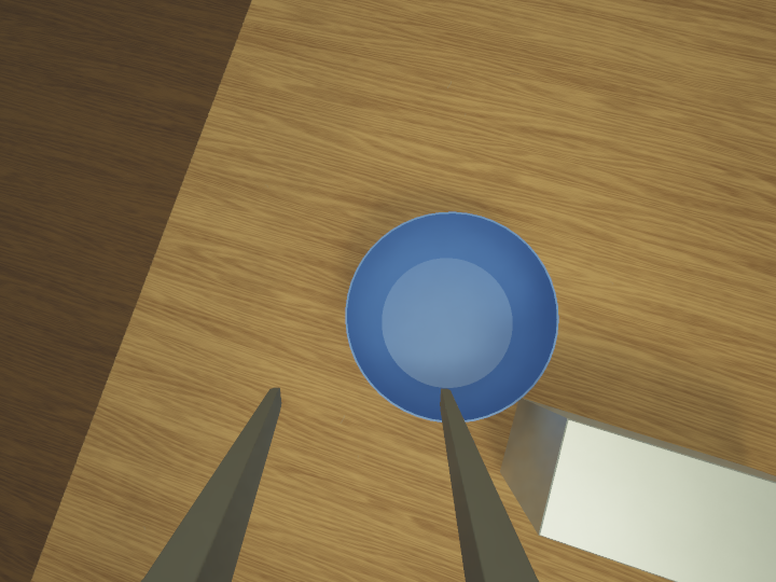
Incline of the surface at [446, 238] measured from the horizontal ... 70°
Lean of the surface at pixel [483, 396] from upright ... 21°
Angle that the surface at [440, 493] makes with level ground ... 0°
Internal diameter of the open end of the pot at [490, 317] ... 17 cm
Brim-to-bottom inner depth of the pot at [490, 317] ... 8 cm
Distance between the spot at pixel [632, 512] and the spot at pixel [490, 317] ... 21 cm
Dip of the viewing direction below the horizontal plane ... 80°
